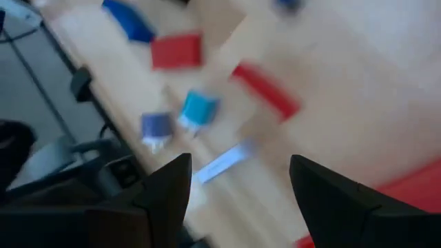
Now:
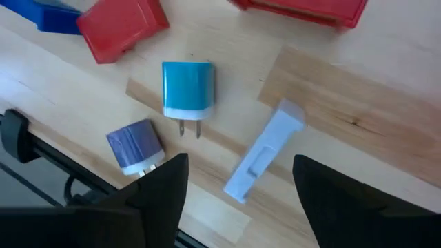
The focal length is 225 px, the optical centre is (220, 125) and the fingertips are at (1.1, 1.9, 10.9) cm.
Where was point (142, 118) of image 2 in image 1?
[165, 110]
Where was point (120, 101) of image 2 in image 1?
[156, 95]
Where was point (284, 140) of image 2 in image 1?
[232, 163]
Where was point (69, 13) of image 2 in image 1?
[148, 32]
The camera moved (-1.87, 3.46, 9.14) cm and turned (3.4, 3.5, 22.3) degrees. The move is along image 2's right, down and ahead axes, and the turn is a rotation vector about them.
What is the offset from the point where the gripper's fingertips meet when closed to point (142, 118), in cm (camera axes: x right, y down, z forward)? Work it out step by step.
In image 1: (165, 110)
Lens distortion: small
Without the rotation = (165, 110) rotated by (-3.4, -3.5, -22.3) degrees = (151, 148)
Parallax in y = 148 - 118 = 30 px
Pixels from centre = 148 - 125 = 23 px
Depth = (focal length × move down - pixels from centre × move ahead) / parallax = (225 × 3.46 - 23 × 9.14) / 30 = (778.5 - 210.22) / 30 = 568.28 / 30 = 18.9 cm
Right of the camera = (x - centre x) × depth / focal length = (142 - 220) × 18.9 / 225 = -6.6 cm
Down from the camera = (y - centre y) × depth / focal length = (118 - 125) × 18.9 / 225 = -0.6 cm
From the fingertips = (right, down, depth) - fingertips = (-6.6, -0.6, 18.9) - (1.1, 1.9, 10.9) = (-7.7, -2.5, 8.0) cm
Between the fingers? no
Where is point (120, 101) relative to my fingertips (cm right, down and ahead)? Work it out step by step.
In image 1: (156, 95)
Lens distortion: small
Without the rotation = (156, 95) rotated by (-3.4, -3.5, -22.3) degrees = (137, 137)
Parallax in y = 137 - 101 = 36 px
Pixels from centre = 137 - 125 = 12 px
Depth = (focal length × move down - pixels from centre × move ahead) / parallax = (225 × 3.46 - 12 × 9.14) / 36 = (778.5 - 109.68) / 36 = 668.82 / 36 = 18.6 cm
Right of the camera = (x - centre x) × depth / focal length = (120 - 220) × 18.6 / 225 = -8.3 cm
Down from the camera = (y - centre y) × depth / focal length = (101 - 125) × 18.6 / 225 = -2.0 cm
From the fingertips = (right, down, depth) - fingertips = (-8.3, -2.0, 18.6) - (1.1, 1.9, 10.9) = (-9.4, -3.9, 7.7) cm
Between the fingers? no
